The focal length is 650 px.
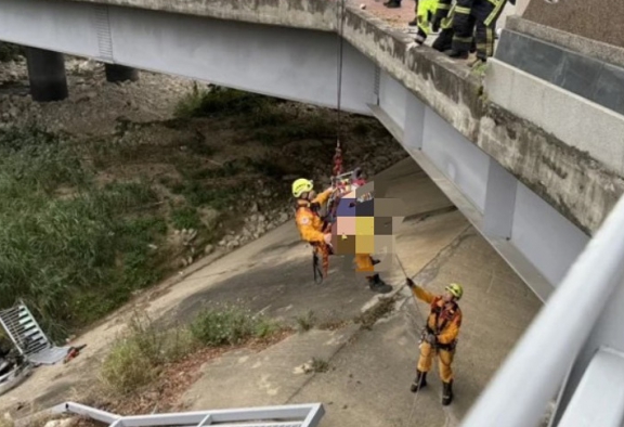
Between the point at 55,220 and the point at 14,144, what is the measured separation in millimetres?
6967

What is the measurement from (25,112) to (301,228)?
19668 mm

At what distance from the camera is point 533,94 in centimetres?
474

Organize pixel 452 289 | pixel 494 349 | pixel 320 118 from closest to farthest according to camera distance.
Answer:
pixel 452 289 < pixel 494 349 < pixel 320 118

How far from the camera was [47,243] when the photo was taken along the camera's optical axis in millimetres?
13649

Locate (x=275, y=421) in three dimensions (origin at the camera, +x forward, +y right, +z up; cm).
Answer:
(683, -38, -214)

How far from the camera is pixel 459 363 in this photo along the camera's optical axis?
7.72 meters

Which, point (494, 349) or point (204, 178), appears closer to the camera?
point (494, 349)

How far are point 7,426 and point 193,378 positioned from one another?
7.58 feet

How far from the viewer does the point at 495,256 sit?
32.9 ft

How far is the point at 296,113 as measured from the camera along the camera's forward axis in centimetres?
2161

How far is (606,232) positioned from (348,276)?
9573mm

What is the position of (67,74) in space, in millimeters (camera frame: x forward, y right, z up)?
(28975, -10938, 6234)

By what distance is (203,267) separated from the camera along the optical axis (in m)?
14.2

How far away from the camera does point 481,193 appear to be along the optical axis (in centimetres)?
610

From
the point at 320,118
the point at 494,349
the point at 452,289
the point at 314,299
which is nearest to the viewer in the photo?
the point at 452,289

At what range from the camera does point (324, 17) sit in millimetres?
10205

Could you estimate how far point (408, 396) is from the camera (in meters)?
7.18

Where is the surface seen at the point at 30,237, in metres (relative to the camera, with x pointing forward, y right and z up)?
(13.71, -5.91, -0.51)

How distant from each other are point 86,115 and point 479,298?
17.8 metres

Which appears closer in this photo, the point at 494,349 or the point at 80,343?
the point at 494,349

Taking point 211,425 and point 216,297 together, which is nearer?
point 211,425

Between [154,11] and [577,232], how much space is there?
35.4 ft
